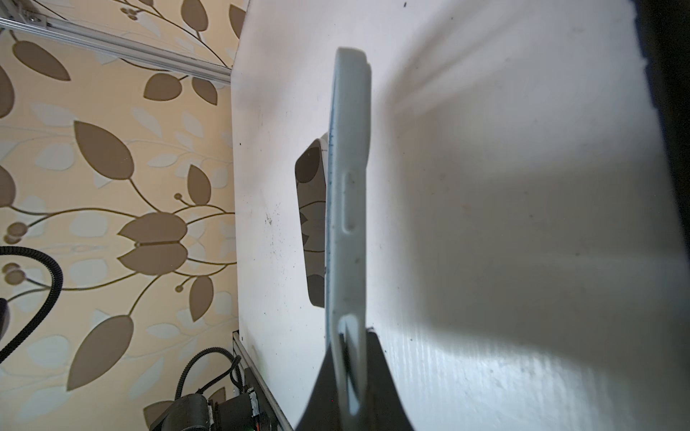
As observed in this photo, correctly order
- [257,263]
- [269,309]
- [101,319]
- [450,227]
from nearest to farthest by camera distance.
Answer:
[450,227]
[269,309]
[257,263]
[101,319]

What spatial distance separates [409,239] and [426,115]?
6.8 centimetres

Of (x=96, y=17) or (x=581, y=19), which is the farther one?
(x=96, y=17)

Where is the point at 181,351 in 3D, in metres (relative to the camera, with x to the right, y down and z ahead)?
(-0.454, 0.347, 0.633)

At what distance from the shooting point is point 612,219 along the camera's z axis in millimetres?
78

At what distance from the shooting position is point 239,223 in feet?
2.040

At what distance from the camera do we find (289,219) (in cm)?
31.9

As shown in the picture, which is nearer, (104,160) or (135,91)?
(104,160)

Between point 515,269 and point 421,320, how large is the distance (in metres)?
0.062

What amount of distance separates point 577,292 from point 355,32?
208mm

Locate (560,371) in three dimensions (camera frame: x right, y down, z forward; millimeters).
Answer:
(76, 56, 89)

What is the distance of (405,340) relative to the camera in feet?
0.499

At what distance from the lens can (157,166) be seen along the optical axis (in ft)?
2.135

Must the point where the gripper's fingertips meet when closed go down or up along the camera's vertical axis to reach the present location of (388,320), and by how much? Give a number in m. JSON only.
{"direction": "down", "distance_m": 0.020}

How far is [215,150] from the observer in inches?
28.94

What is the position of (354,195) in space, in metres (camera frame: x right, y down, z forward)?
(0.000, -0.004, 0.071)

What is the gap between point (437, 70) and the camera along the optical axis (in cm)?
13.1

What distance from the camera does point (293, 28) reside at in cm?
30.2

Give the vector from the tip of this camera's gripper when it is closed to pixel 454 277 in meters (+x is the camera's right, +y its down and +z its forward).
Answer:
(0.052, -0.018, 0.030)

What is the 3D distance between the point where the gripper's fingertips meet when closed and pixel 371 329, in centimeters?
9.3

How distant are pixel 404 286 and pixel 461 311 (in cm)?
3.8

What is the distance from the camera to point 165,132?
2.194 ft

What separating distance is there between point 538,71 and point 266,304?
44.0 cm

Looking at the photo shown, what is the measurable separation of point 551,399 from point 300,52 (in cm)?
34.1

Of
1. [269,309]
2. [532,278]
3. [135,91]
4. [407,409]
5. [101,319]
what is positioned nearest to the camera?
[532,278]

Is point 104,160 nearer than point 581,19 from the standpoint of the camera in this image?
No

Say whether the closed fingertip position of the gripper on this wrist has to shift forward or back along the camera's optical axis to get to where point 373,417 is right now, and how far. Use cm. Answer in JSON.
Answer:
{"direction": "back", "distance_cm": 3.5}
